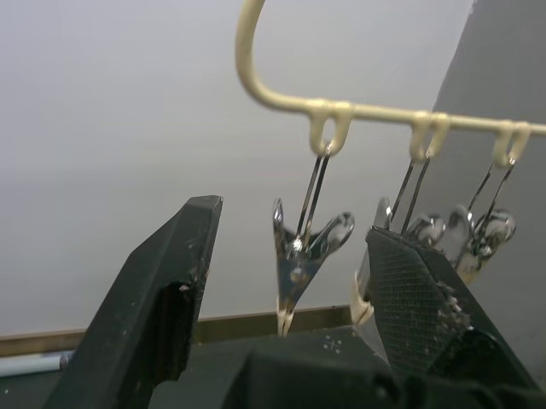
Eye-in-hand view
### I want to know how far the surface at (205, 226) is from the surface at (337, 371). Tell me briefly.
Best guess: 44 millimeters.

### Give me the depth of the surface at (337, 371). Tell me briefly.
45 millimeters.

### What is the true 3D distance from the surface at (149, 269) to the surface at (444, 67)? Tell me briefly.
Approximately 1013 millimeters.

